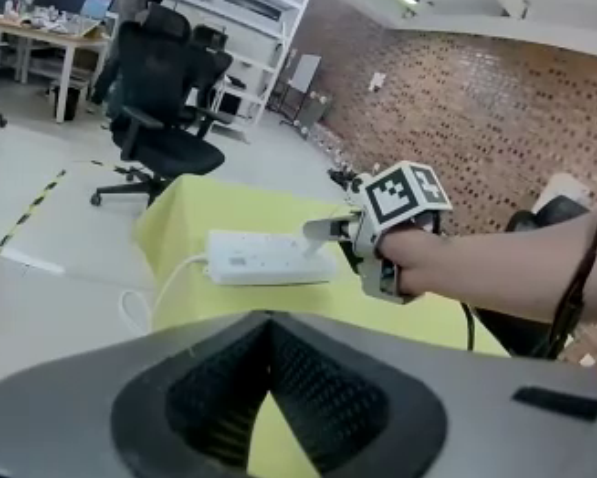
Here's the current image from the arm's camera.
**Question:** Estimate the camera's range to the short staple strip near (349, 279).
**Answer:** I don't see the short staple strip anywhere in the frame.

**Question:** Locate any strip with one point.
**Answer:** (265, 258)

